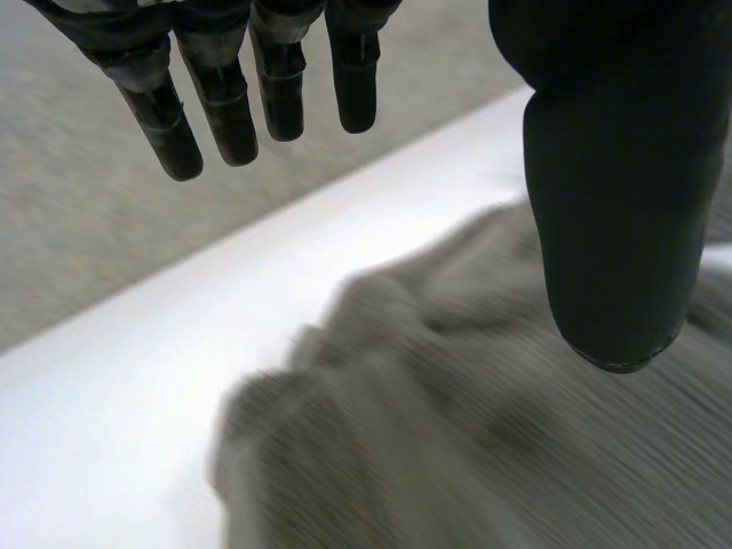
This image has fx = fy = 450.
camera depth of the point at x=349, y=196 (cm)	64.2
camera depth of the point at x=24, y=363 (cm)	54.5
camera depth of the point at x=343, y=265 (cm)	44.6
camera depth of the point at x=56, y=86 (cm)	55.2
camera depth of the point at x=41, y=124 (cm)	55.6
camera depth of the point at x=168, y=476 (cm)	27.5
